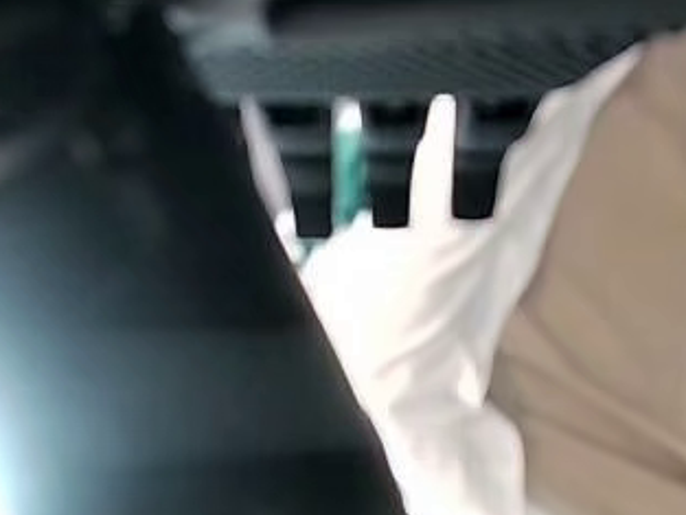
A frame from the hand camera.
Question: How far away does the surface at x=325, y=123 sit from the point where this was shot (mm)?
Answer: 194mm, roughly.

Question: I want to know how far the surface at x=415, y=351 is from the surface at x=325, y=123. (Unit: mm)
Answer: About 470mm, straight-line.

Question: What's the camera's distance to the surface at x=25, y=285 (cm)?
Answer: The camera is 9.3cm from the surface at x=25, y=285.

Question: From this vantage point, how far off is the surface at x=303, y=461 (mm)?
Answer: Depth: 95mm.

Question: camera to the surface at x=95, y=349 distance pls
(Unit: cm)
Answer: That's 9.4cm.

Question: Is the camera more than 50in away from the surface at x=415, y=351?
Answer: No

